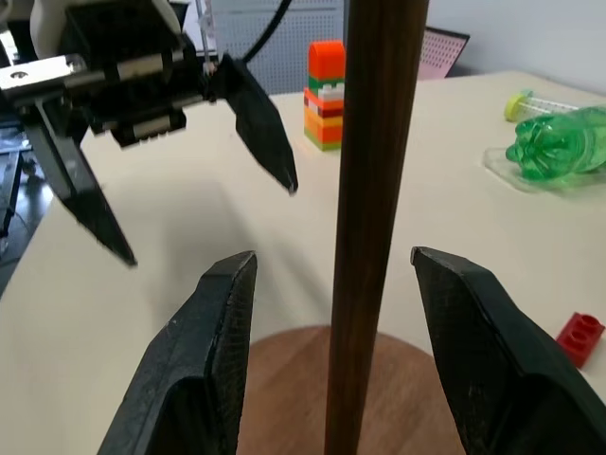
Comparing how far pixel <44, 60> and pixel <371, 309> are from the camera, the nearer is pixel <371, 309>.
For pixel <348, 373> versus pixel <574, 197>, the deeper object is pixel <574, 197>.
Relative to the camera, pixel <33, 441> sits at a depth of seventeen centimetres.
